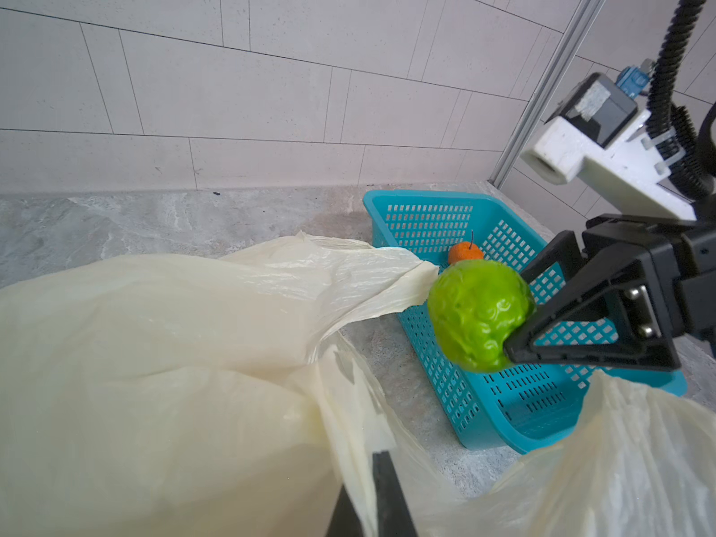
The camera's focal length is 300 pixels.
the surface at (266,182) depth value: 0.616 m.
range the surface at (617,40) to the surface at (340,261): 0.884 m.
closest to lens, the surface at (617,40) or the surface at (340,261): The surface at (340,261).
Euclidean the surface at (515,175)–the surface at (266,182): 0.719 m.
